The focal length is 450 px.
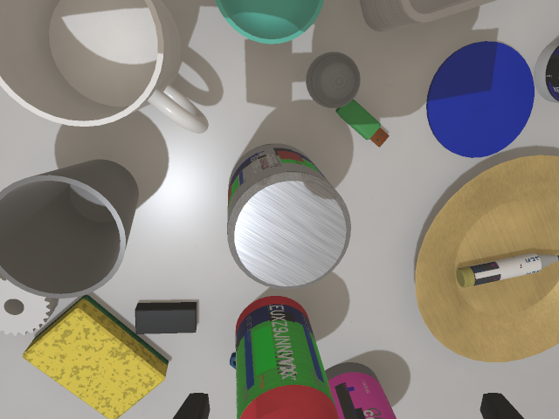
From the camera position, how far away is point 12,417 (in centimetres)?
40.9

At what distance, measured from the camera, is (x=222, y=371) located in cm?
41.7

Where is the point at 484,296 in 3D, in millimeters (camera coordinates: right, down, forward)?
(195, 83, 418)

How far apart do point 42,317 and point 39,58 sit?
19.2 cm

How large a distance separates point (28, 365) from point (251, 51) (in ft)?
1.040

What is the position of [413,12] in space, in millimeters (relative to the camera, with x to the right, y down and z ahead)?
(79, -116, 261)

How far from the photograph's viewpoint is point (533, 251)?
409mm

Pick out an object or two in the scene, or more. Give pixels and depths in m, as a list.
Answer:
- cup (62, 228): 0.329 m
- coaster (480, 99): 0.360 m
- block (166, 318): 0.381 m
- bottle (279, 364): 0.307 m
- can (285, 218): 0.262 m
- ball (333, 79): 0.310 m

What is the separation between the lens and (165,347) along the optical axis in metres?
0.404

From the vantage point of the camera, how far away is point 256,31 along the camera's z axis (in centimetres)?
31.9

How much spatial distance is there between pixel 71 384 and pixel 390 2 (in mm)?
371

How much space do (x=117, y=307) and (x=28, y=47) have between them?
0.207 meters

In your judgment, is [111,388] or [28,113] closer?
[28,113]

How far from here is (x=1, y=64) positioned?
24.9cm

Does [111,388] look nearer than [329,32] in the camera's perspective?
No

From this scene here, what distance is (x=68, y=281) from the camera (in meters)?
0.285

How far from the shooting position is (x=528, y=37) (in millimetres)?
353

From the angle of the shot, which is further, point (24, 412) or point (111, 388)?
point (24, 412)
